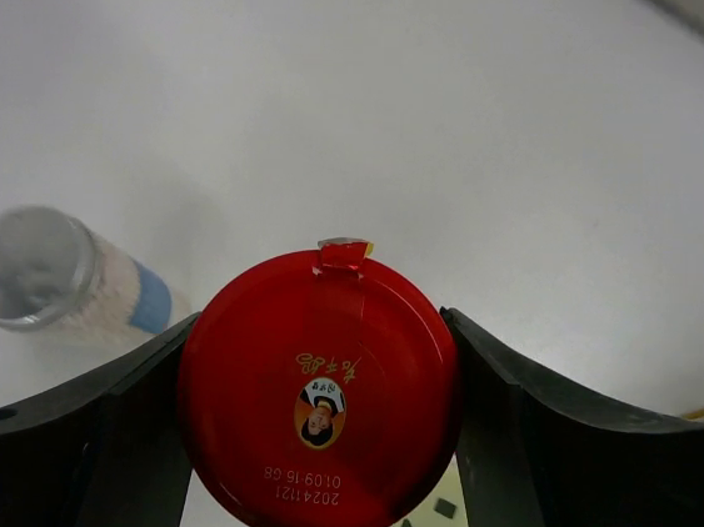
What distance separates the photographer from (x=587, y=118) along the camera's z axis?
407mm

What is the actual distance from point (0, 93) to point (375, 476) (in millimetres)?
472

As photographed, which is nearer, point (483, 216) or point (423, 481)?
point (423, 481)

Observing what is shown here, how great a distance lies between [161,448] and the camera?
0.332ft

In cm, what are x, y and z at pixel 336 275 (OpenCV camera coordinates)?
(-0.3, 0.3, 10.8)

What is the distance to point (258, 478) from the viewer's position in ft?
0.328

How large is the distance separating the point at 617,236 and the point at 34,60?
1.659 feet

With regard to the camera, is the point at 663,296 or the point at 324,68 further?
the point at 324,68

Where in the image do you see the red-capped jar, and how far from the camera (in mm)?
(319, 392), 103 mm

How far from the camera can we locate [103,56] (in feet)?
1.378

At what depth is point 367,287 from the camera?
0.354 feet

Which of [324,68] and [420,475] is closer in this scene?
[420,475]

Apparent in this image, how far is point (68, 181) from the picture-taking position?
38.6 centimetres

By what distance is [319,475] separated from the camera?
101 millimetres

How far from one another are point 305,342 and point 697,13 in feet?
1.746

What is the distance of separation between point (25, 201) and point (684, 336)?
1.665 ft

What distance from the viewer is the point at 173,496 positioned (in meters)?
0.107

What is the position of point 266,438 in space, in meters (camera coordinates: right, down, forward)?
(-0.017, 0.036, 0.101)
